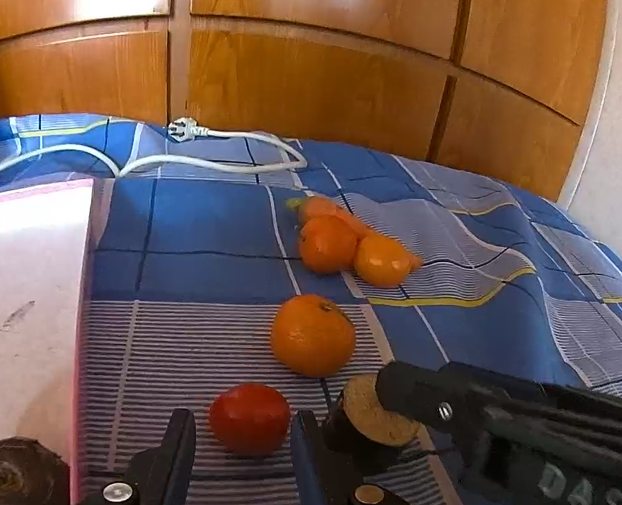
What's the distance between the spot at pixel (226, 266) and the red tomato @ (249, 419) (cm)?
The Euclidean distance from the spot at pixel (226, 266) to the red tomato @ (249, 419) measures 12.7 centimetres.

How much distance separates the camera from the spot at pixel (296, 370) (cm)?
The distance from the camera to the spot at pixel (296, 370) is 16.6 centimetres.

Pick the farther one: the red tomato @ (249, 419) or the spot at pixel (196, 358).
Between the red tomato @ (249, 419) and the spot at pixel (196, 358), the greater distance from the camera belongs to the spot at pixel (196, 358).

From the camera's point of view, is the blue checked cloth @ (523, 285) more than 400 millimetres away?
No

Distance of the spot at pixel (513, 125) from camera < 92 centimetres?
Yes

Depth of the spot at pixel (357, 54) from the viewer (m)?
The camera is separated from the spot at pixel (357, 54) by 0.464 metres.

